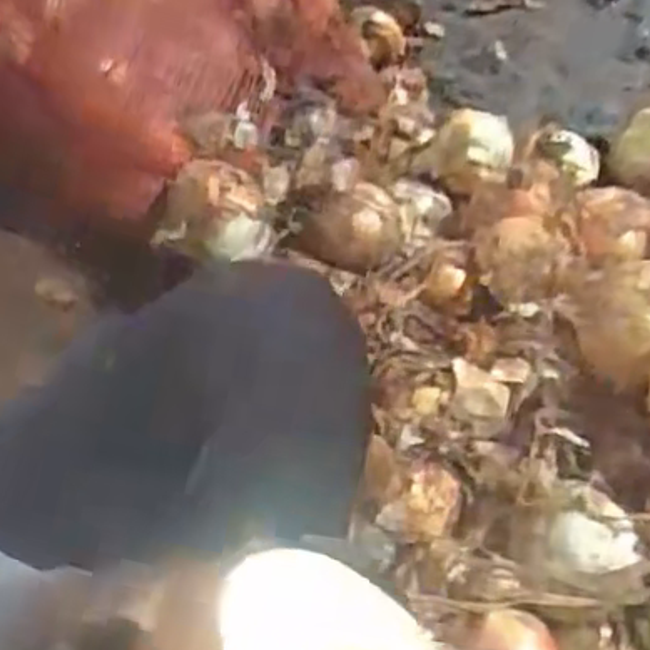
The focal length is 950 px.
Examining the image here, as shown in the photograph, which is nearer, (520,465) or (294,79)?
(520,465)

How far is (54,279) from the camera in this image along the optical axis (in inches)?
37.14

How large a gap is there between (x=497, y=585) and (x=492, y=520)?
0.060m

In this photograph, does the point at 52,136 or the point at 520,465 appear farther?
the point at 52,136

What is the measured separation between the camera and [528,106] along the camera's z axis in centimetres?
125.4

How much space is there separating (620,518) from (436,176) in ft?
1.437

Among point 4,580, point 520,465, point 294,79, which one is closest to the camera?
point 4,580

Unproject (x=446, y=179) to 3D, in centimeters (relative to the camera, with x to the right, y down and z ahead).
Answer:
(11.9, -14.7, 99.7)

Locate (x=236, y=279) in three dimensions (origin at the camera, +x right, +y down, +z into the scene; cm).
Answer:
(-8.7, -4.4, 91.7)

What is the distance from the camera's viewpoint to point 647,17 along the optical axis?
4.539 ft

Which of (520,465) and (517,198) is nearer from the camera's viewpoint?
(520,465)

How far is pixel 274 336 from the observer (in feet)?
2.990

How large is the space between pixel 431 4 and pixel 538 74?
0.203 m

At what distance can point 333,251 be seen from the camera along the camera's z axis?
0.890 m

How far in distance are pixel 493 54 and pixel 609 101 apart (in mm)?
174

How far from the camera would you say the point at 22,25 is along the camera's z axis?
0.888 m

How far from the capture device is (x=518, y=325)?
0.817 m

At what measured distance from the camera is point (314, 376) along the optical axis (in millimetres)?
902

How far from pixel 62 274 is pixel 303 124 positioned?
28.4cm

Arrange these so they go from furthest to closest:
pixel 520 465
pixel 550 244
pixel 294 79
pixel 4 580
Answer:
pixel 294 79 → pixel 550 244 → pixel 520 465 → pixel 4 580

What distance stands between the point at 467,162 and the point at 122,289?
1.190 feet

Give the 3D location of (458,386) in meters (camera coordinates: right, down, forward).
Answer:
(0.105, 0.051, 0.791)

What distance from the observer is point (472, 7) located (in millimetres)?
1373
